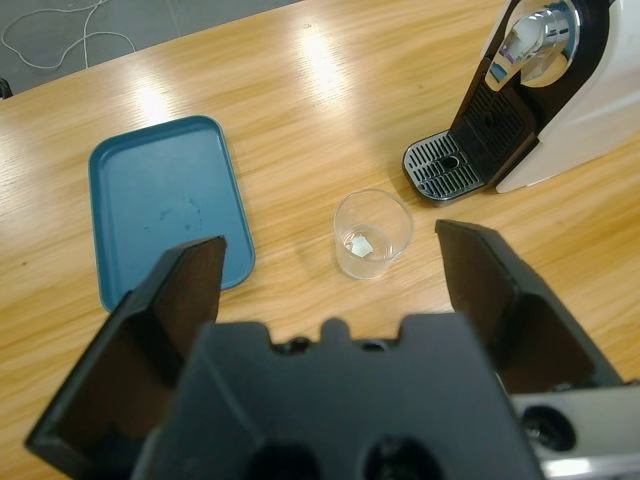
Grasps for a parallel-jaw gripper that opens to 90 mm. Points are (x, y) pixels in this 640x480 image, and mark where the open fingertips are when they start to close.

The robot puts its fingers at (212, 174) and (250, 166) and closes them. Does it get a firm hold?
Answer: Yes

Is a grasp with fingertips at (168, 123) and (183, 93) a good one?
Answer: No

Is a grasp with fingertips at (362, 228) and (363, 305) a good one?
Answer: No

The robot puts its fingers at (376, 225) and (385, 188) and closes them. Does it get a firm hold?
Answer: Yes

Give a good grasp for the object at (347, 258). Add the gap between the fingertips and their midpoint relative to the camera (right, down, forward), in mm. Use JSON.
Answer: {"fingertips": [[327, 218], [414, 247]], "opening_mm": 90, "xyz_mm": [43, -26, 294]}

